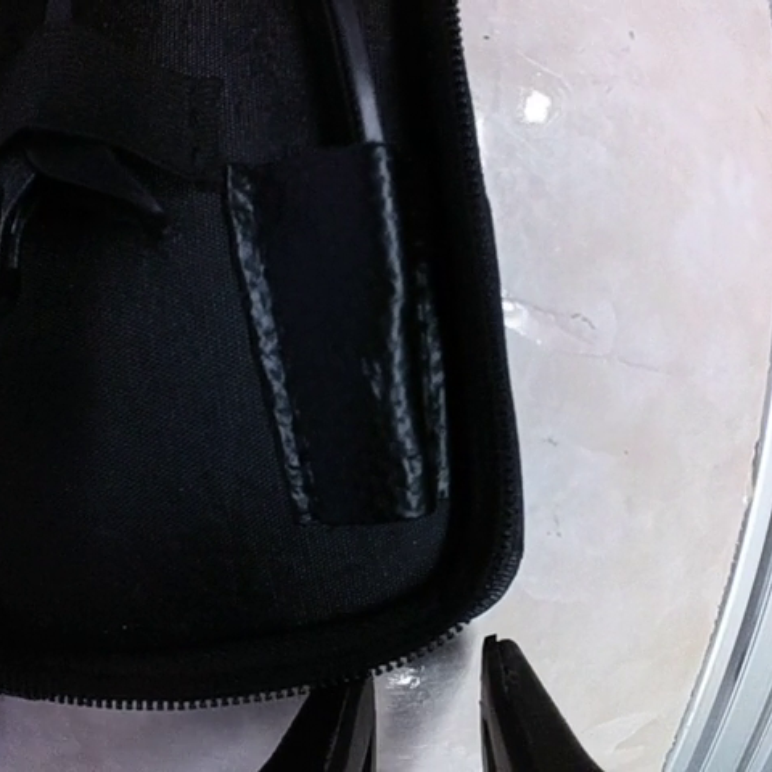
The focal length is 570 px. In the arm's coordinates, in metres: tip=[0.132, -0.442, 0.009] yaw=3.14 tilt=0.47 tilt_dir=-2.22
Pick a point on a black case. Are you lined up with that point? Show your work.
Black case: at (214, 465)
Spot straight below the gripper: (419, 654)
Error right in the picture ≈ -0.032 m
Error up in the picture ≈ 0.041 m
Picture right, in the arm's axes = (cos(yaw), sin(yaw)) = (cos(3.14), sin(3.14)) = (-1.000, 0.002)
Picture up, in the arm's axes = (-sin(yaw), cos(yaw)) = (-0.002, -1.000)
Move = error right * picture right + error up * picture up = -0.032 * (-1.000, 0.002) + 0.041 * (-0.002, -1.000) = (0.032, -0.041) m
Goal = tip + move = (0.132, -0.442) + (0.032, -0.041) = (0.164, -0.483) m
Distance to move = sqrt(0.032^2 + (-0.041)^2) = 0.052 m
Lined up (within 0.02 m)? 0.052 >= 0.02, so no
